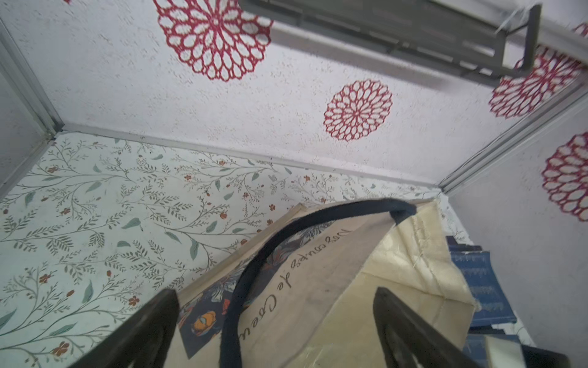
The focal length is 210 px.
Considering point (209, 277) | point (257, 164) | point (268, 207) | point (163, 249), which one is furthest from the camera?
point (257, 164)

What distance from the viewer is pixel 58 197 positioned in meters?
0.395

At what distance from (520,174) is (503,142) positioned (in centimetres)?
9.4

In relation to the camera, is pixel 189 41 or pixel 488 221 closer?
pixel 189 41

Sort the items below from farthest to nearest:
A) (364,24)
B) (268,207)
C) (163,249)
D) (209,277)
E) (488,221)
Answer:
1. (488,221)
2. (268,207)
3. (163,249)
4. (209,277)
5. (364,24)

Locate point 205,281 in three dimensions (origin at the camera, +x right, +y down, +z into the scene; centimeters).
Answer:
(-12.4, 15.7, 34.8)

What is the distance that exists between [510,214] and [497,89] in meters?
0.347

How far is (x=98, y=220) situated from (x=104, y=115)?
26.4cm

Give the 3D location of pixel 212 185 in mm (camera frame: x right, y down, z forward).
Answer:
(-162, 7, 493)

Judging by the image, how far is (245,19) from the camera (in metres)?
0.372

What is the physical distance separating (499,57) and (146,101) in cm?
69.3

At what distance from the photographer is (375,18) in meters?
0.287

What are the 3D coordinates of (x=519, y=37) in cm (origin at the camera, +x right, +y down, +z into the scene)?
(46.1, -26.0, 39.5)

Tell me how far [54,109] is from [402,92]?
32.48 inches

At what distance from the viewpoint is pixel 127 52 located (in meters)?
0.403

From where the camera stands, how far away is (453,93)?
1.605 feet

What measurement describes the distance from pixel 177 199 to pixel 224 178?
0.117 meters

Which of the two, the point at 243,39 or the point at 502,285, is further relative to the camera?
the point at 502,285

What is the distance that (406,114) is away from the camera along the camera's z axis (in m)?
0.529

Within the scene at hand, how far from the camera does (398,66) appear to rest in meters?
0.439

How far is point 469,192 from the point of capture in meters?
0.704

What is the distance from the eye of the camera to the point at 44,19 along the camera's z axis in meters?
0.358

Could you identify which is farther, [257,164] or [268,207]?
[257,164]
